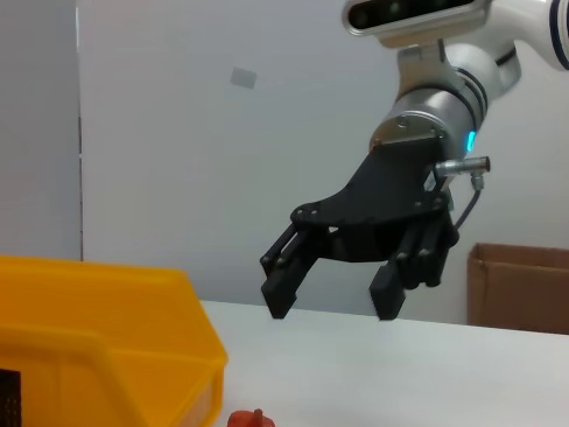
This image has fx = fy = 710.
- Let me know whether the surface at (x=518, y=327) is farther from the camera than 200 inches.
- no
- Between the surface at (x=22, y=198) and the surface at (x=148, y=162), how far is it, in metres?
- 0.178 metres
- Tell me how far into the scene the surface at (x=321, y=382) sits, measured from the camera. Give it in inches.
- 24.3 inches
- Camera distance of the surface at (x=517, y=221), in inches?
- 105.3 inches
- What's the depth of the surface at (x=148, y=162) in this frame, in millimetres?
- 872 millimetres
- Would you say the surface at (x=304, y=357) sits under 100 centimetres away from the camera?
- yes
